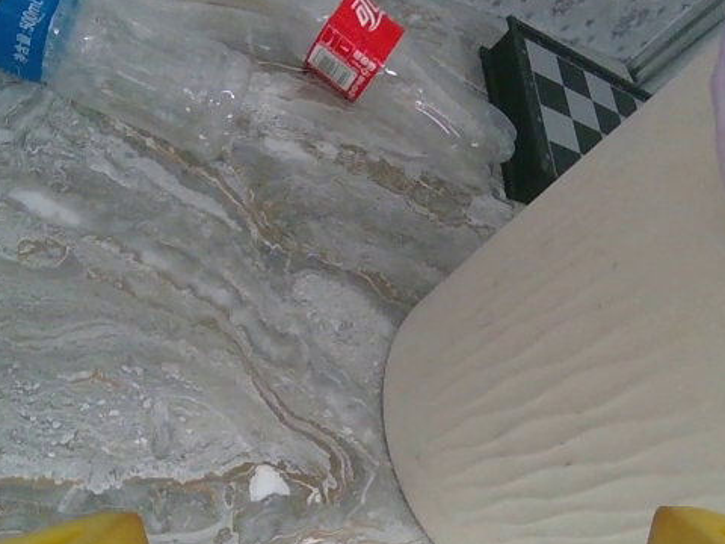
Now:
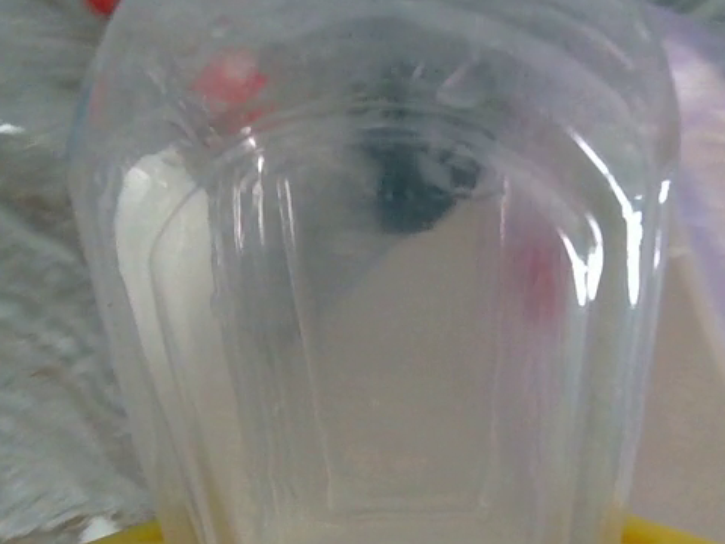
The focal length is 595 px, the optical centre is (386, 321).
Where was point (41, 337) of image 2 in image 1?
[200, 288]
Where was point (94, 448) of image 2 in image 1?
[255, 397]
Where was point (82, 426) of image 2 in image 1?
[243, 376]
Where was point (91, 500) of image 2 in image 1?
[256, 449]
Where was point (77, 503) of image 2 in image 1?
[244, 452]
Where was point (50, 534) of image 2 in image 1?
[221, 480]
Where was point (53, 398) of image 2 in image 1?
[215, 347]
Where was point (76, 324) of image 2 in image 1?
[231, 276]
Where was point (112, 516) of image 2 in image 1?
[276, 465]
